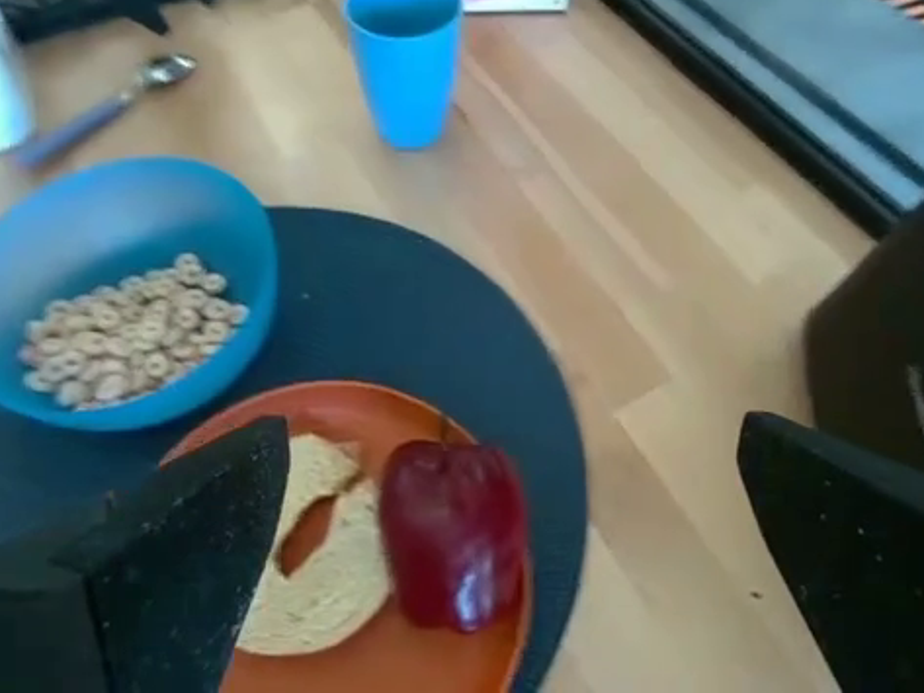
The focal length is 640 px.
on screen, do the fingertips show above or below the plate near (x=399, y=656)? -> above
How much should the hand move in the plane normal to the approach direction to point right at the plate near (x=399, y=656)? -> 3.5 cm to the left / 18.7 cm down
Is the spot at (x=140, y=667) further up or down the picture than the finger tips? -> down
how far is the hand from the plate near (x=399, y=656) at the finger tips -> approximately 23.0 cm
